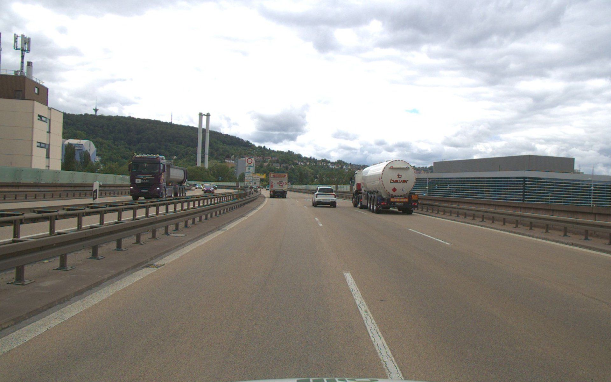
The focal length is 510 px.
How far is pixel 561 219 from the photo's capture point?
58.5ft

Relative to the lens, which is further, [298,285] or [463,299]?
[298,285]

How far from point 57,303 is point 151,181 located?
37.0m

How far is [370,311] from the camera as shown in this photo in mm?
6551

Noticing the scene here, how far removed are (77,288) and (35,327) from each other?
5.70 feet

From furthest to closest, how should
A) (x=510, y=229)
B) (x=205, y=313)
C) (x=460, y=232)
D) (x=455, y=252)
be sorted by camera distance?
(x=510, y=229) > (x=460, y=232) > (x=455, y=252) > (x=205, y=313)

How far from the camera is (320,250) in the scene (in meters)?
12.9

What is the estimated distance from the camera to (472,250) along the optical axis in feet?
45.0

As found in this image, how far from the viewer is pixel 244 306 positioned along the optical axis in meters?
6.69

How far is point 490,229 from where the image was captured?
20832 millimetres

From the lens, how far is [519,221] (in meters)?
22.0

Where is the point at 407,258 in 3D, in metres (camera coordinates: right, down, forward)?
(2.20, 1.53, 11.60)

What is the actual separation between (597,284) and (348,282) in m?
4.34

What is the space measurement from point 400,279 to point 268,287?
2.47m

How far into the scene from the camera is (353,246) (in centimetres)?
1383

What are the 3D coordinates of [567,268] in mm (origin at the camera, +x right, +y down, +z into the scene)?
(5342, 1588, 10670)

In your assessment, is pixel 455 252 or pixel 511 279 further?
pixel 455 252

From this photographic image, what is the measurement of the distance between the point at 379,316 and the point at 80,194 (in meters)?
43.4

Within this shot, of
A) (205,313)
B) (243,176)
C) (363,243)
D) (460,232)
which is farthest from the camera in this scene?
(243,176)

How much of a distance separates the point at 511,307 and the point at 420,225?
16.1m

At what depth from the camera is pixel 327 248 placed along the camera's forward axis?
43.5ft

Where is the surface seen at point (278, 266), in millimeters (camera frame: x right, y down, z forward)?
(-628, 1491, 10187)

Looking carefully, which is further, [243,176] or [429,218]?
[243,176]
